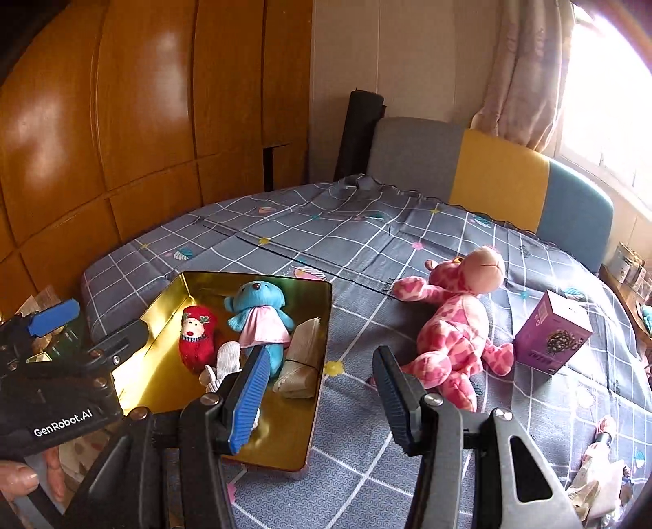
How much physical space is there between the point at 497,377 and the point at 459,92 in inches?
46.99

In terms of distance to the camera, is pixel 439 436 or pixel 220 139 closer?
pixel 439 436

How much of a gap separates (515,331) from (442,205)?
0.51m

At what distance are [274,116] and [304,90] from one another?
0.968ft

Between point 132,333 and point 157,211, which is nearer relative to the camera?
point 132,333

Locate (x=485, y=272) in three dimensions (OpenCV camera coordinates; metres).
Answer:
(0.244, -0.018, 0.310)

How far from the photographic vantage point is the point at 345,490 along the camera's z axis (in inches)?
7.43

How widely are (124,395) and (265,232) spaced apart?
49.7 cm

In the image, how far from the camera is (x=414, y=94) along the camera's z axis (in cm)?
88.6

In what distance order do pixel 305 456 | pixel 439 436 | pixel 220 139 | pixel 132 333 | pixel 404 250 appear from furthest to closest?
pixel 220 139 → pixel 404 250 → pixel 305 456 → pixel 132 333 → pixel 439 436

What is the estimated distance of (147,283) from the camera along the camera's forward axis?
452 mm

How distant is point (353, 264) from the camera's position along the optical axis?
1.662 feet

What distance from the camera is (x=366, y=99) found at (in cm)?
92.5

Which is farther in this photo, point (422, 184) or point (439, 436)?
point (422, 184)

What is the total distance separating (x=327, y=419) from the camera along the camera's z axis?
0.26m

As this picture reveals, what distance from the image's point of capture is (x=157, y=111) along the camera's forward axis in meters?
0.57

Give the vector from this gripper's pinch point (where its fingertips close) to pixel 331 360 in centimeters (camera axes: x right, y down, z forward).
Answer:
(1.4, 6.6, 19.8)

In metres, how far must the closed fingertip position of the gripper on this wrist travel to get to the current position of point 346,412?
0.18

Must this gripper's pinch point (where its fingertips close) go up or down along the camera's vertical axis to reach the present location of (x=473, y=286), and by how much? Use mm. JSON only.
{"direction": "up", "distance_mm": 34}

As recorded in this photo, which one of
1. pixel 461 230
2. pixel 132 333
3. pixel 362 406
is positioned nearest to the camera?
pixel 132 333

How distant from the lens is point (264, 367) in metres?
0.11

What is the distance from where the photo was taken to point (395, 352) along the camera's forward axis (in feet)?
1.09

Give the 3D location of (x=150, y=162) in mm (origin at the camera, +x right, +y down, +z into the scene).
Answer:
(-599, -430, 659)

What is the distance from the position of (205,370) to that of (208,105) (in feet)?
3.24

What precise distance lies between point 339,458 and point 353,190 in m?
0.89

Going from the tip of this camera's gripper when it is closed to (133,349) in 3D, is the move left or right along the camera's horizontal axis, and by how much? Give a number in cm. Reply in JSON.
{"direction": "left", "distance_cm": 11.1}

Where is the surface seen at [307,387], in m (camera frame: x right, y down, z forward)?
(-0.014, 0.113, 0.259)
